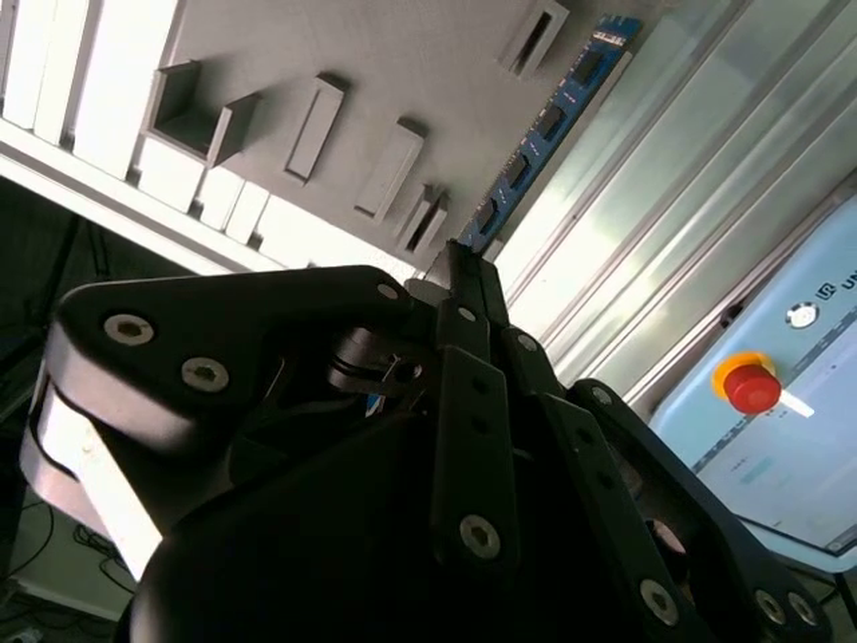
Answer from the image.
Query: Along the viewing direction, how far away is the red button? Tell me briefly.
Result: Roughly 12.1in from the viewpoint.
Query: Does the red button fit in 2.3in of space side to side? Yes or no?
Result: Yes
